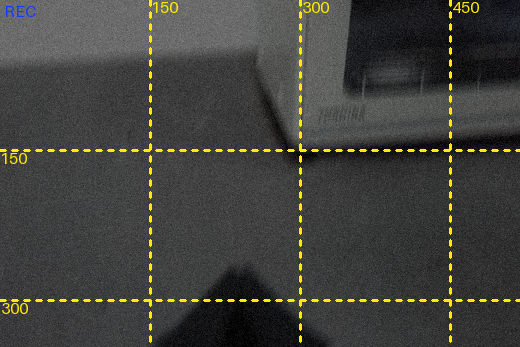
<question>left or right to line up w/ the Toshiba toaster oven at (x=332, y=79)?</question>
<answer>For the Toshiba toaster oven at (x=332, y=79), it's right.</answer>
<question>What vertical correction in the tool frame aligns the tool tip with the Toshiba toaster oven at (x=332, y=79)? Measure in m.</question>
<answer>Target offset 0.024 meters up.</answer>
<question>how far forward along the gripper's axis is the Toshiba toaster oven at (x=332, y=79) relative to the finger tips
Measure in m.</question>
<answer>0.279 meters.</answer>
